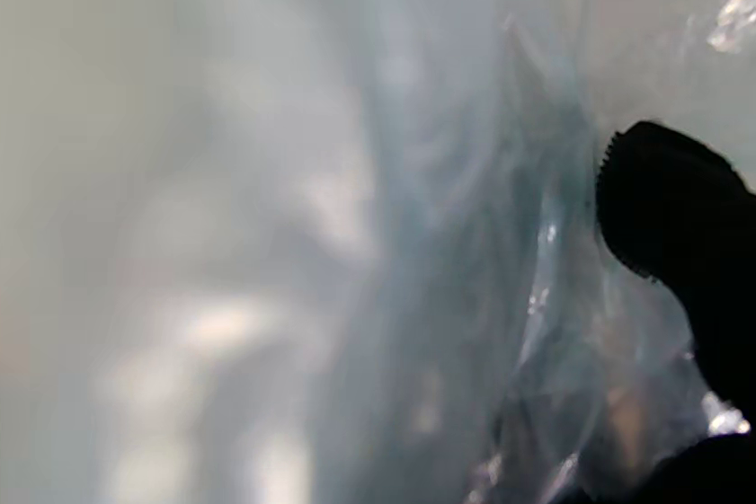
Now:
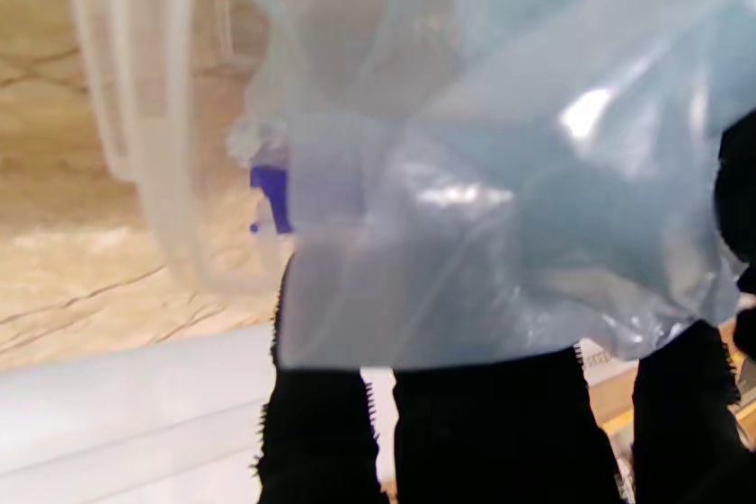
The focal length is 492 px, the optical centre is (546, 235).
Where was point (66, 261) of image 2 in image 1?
out of view
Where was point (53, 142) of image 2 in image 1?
out of view
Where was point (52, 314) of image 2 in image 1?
out of view
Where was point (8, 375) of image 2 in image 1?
out of view
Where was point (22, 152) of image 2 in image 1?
out of view
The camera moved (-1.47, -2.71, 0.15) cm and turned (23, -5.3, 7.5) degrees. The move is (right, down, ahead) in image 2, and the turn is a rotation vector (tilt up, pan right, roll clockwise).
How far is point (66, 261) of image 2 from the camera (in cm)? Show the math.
In image 1: out of view, so can't triangulate
Estimated depth ≈ 19.2 cm
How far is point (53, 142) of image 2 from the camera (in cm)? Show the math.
In image 1: out of view, so can't triangulate
Estimated depth ≈ 14.4 cm
